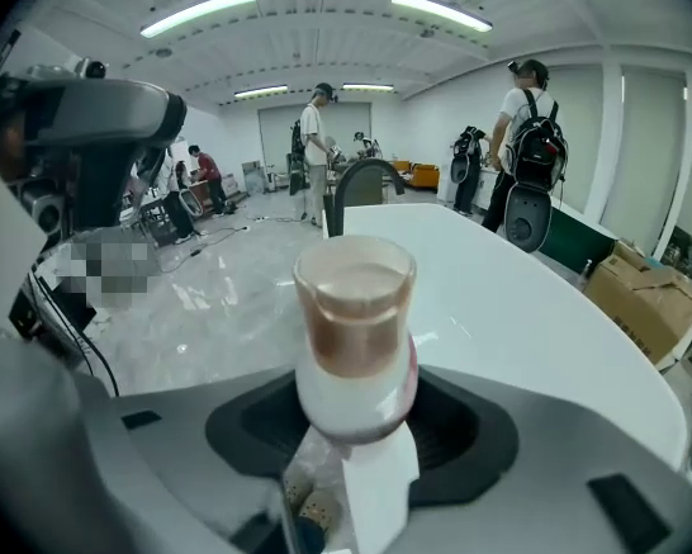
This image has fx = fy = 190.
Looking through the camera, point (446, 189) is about 134.6 in away.
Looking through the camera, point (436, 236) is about 41.3 in away.
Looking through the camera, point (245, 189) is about 214.8 in away.
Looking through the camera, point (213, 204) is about 137.6 in away.
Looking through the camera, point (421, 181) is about 173.6 in away.
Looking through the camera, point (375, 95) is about 166.4 in away.
